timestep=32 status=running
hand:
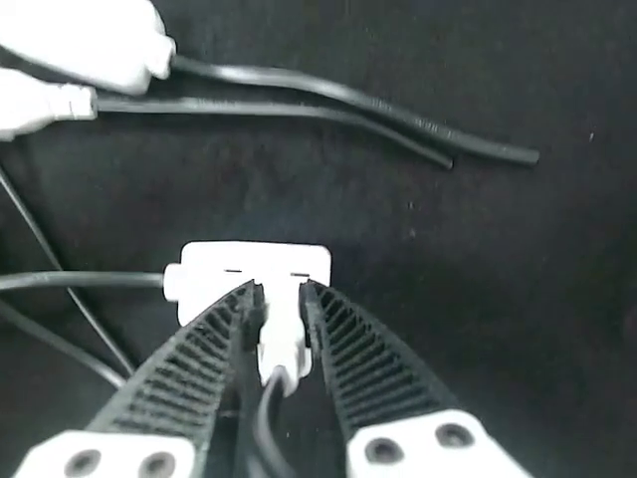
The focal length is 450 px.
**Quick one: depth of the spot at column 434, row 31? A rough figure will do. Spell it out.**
sixteen centimetres

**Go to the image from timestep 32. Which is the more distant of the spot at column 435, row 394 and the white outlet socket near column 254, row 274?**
the white outlet socket near column 254, row 274

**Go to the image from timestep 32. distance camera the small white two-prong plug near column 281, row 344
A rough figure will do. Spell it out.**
twelve centimetres

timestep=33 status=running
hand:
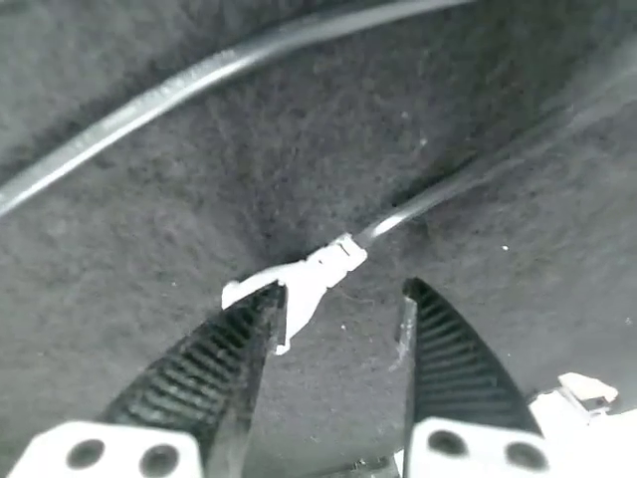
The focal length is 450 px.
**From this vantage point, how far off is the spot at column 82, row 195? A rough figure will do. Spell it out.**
nine centimetres

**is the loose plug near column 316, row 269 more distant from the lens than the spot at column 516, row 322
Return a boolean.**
false

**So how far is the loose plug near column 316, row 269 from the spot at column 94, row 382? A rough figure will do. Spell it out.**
eight centimetres

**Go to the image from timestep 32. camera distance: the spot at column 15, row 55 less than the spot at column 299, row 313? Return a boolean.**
false

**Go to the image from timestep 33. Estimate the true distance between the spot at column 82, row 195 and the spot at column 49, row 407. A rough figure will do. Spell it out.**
nine centimetres

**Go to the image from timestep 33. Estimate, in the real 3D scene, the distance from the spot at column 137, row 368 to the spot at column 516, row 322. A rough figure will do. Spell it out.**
fourteen centimetres

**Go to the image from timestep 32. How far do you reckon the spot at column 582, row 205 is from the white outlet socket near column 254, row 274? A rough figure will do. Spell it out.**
twelve centimetres

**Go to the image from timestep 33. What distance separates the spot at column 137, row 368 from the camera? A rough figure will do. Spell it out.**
fourteen centimetres

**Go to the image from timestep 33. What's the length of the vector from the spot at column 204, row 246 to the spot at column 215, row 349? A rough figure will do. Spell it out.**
three centimetres

